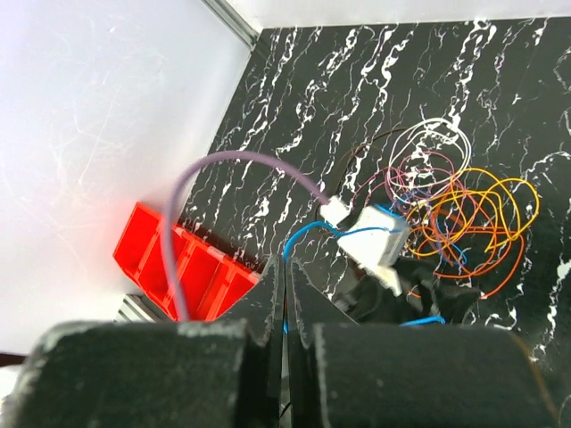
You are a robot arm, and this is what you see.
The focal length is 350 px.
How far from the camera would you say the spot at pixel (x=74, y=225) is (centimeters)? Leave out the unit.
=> 73.2
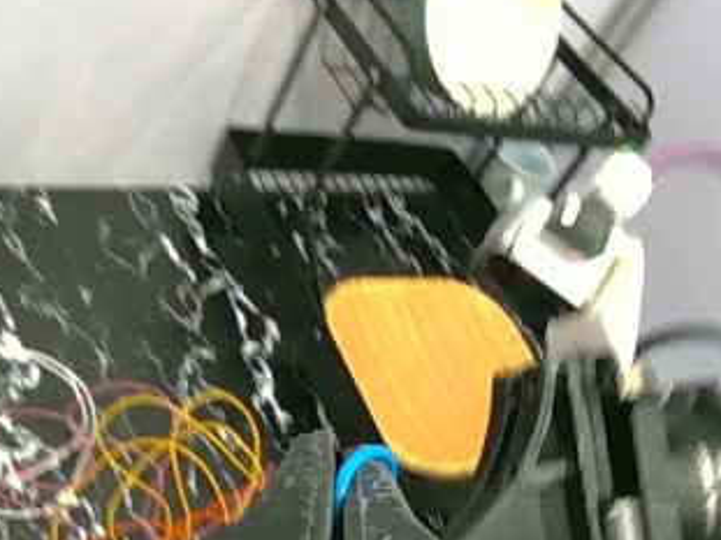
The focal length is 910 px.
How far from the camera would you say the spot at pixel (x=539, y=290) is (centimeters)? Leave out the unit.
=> 33.1
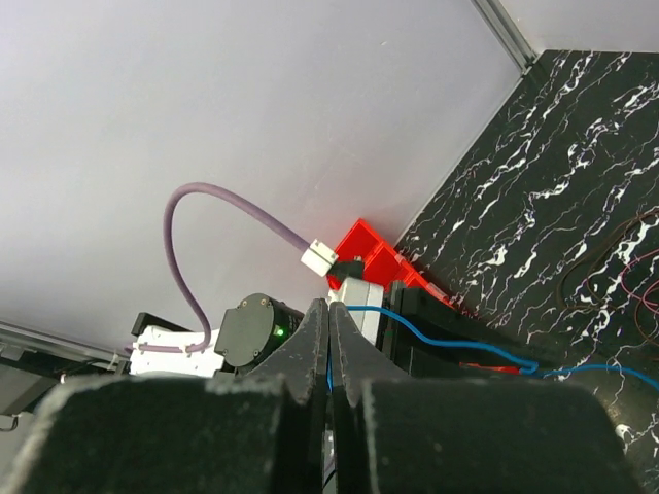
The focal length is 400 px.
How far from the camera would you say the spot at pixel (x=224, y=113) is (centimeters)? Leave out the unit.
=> 72.0
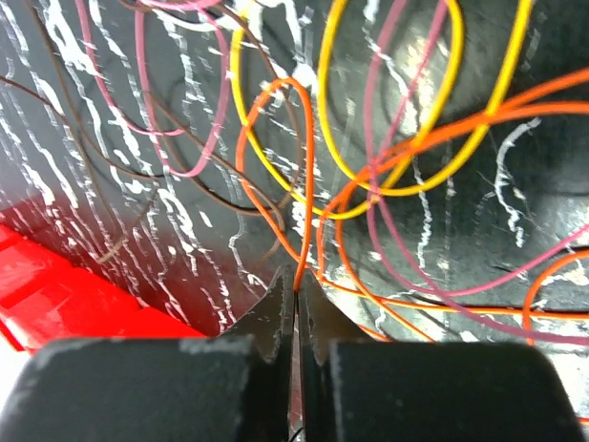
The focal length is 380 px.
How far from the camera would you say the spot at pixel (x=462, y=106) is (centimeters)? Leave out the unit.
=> 10.5
